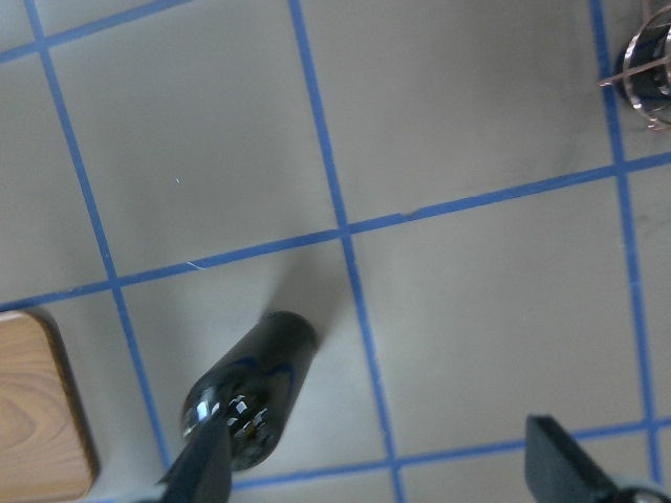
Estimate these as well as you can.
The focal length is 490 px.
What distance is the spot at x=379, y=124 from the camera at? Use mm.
437 millimeters
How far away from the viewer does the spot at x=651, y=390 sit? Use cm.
44.8 centimeters
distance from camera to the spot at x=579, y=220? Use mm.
430 millimeters
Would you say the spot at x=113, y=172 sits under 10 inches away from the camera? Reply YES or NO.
NO
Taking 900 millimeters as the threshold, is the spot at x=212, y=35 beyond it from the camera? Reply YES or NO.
NO
